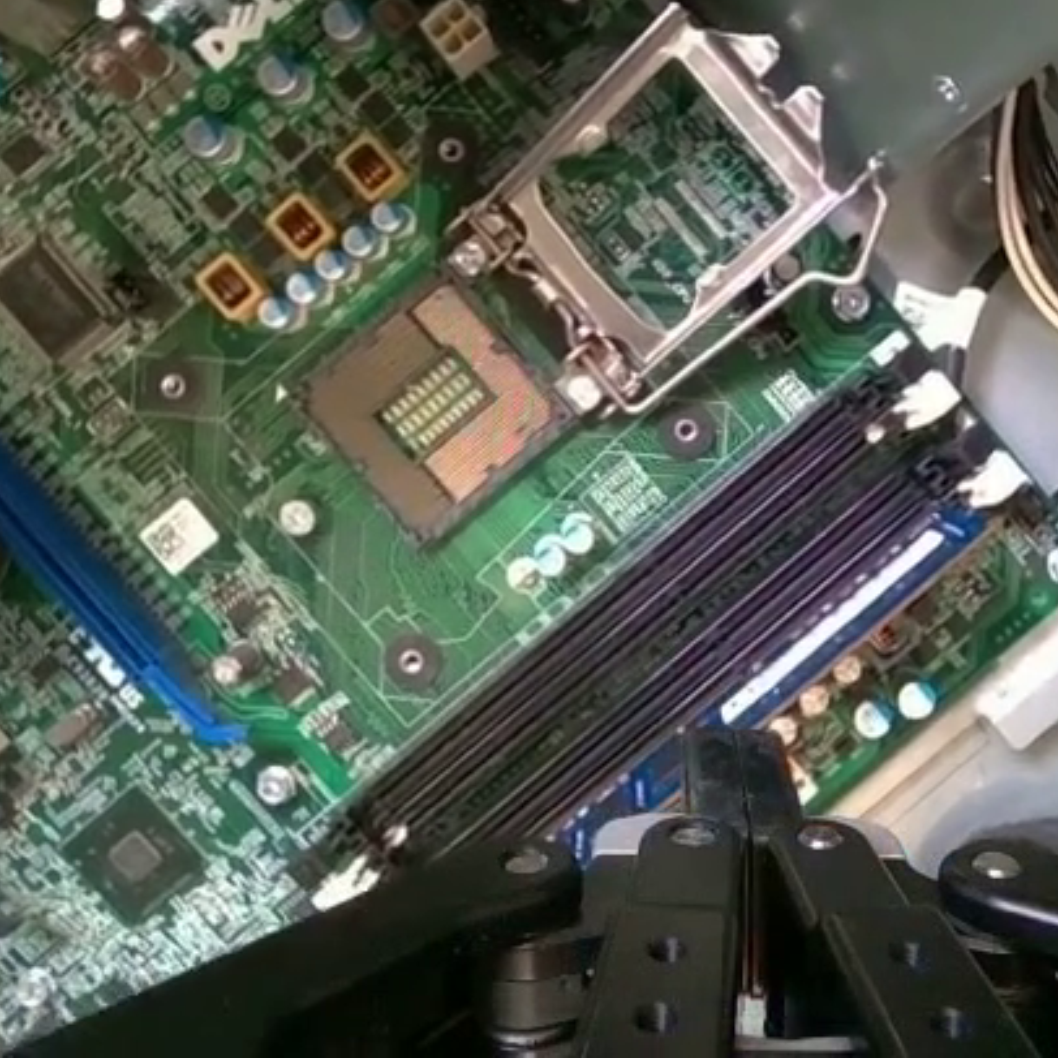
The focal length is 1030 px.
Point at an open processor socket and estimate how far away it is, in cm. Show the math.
Location: (428, 400)
Endpoints: (370, 334), (498, 485)
Span in the image = sqrt((498 - 370)^2 + (485 - 334)^2) = 198 px
Actual span ≈ 4.0 cm
Depth = focal length * actual span / span in the image = 1030 * 4.0 / 198 = 20.8 cm
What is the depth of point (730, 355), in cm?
21.4
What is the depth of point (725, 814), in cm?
12.9
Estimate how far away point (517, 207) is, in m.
0.20
